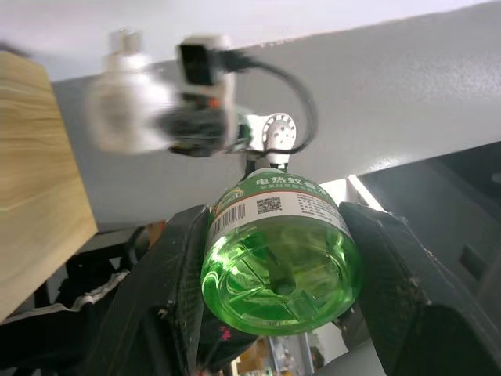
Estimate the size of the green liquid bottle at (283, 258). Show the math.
Real span ≈ 4.7 cm
Endpoints: (271, 334), (298, 176)
Span in the image = √((298 - 271)² + (334 - 176)²) = 160 px
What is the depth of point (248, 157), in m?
0.421
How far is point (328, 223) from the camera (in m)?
0.074
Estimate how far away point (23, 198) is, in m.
0.372
